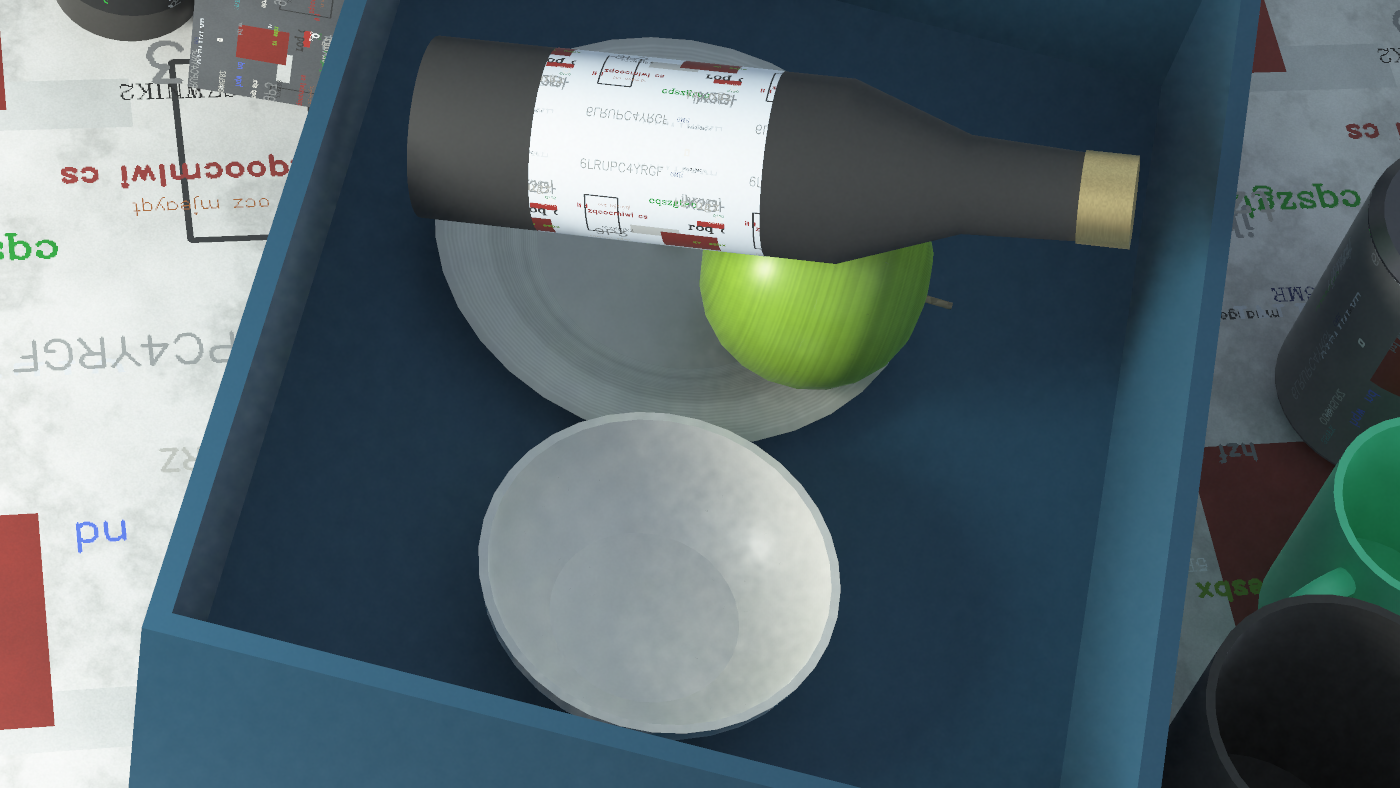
The spot at pixel [441, 26] or the bottle at [730, 158], which one's closer? Answer in a sentence.
=> It looks like the bottle at [730, 158] is nearer.
Please report the distance between the lens and the spot at pixel [1011, 130]. Tell me briefly.
=> 1293 mm, roughly.
Depth reading at the bowl at [658, 574]? Tell me briefly.
=> About 1160 mm.
Give me the depth of the spot at pixel [775, 259]. Tell me briefly.
=> 1142 mm.
So how far away from us is the spot at pixel [241, 44] in this picture? Tell me briefly.
=> Depth: 1217 mm.
At what distance from the camera does the spot at pixel [1345, 607] appear? Answer in a sentence.
=> The depth is 1078 mm.
distance from camera to the spot at pixel [853, 598]? Answer in a sentence.
=> It's about 1173 mm away.
